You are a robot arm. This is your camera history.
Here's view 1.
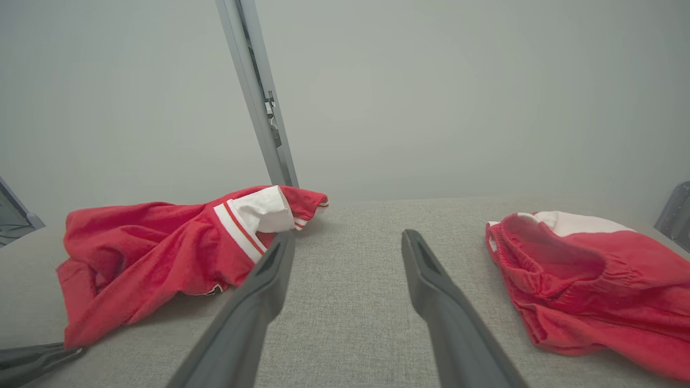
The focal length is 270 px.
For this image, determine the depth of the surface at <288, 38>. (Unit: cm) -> around 54.9 cm
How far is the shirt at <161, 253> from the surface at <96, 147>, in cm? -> around 74.9 cm
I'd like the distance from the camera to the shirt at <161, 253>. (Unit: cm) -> around 23.2 cm
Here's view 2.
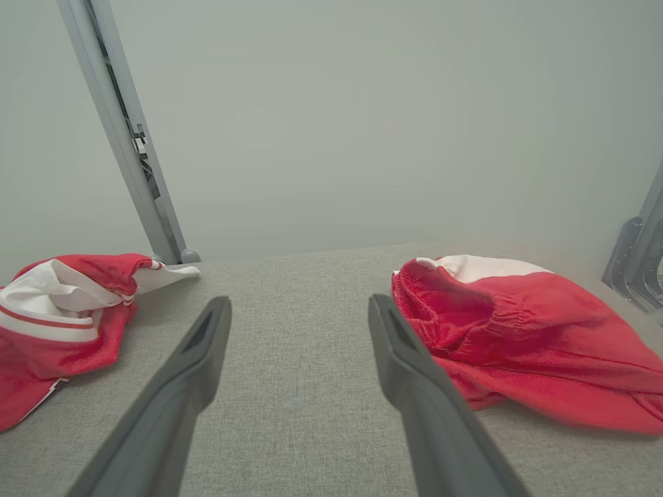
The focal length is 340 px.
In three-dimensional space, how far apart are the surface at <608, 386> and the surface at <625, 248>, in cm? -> around 73.9 cm
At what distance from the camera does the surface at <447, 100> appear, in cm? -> around 60.9 cm
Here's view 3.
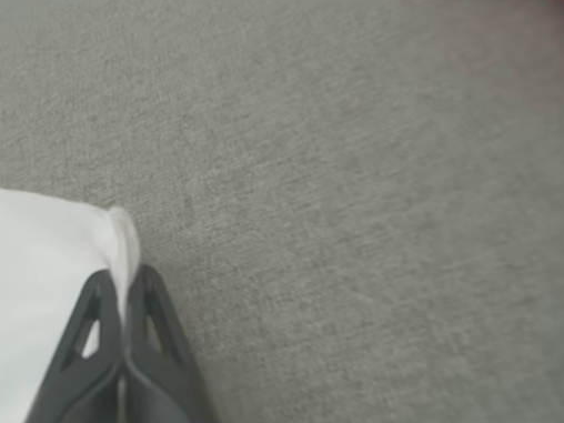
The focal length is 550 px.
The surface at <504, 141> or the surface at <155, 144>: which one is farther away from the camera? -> the surface at <155, 144>
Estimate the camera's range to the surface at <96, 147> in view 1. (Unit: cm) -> around 72.5 cm
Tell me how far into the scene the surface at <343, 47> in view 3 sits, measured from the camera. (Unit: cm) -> around 14.2 cm
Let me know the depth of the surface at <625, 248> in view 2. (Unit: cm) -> around 78.4 cm
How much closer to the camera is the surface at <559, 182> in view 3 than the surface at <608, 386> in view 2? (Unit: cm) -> 10.8 cm
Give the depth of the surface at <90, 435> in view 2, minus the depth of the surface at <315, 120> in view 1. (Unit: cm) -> -42.8 cm
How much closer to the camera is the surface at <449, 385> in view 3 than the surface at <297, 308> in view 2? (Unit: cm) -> 22.7 cm
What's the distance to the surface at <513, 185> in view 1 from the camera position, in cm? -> around 64.3 cm
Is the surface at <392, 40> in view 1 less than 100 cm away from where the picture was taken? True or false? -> true
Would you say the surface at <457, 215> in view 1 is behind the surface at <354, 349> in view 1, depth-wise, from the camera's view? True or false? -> true
